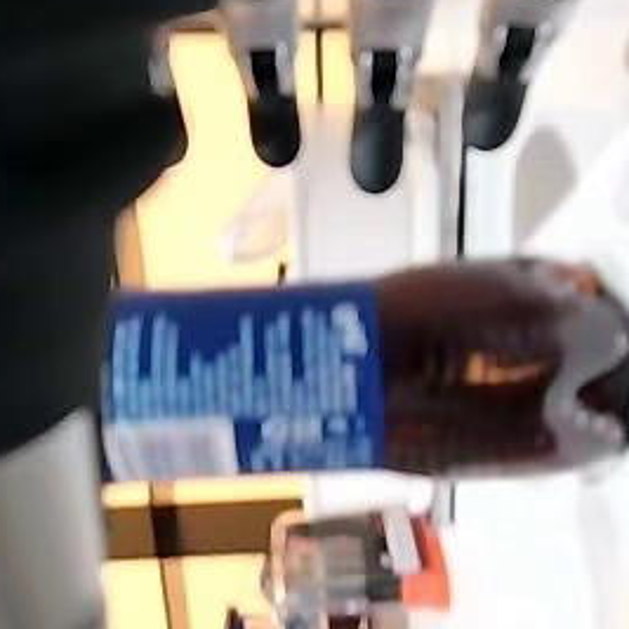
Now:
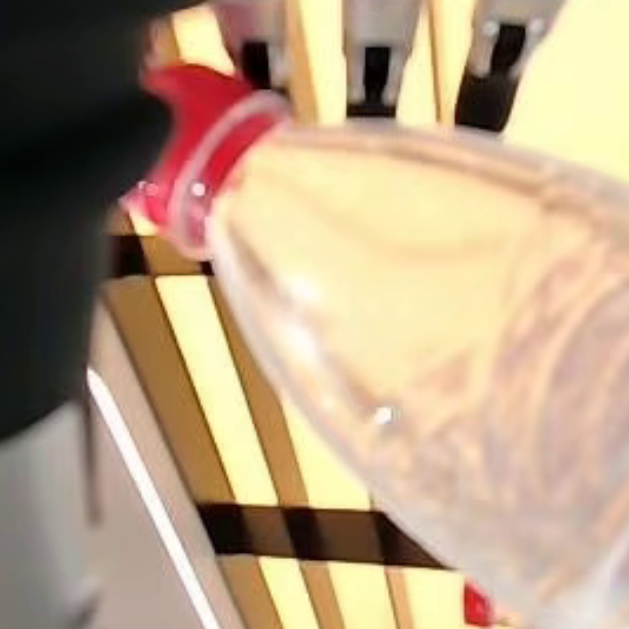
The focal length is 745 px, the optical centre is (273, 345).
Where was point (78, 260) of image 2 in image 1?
on the gripper
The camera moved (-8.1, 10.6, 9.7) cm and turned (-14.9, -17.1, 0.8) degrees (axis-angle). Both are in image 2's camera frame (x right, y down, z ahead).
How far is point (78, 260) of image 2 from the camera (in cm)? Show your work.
Match in image 1: it moves with the camera, so can't triangulate
Estimated depth ≈ 7.1 cm
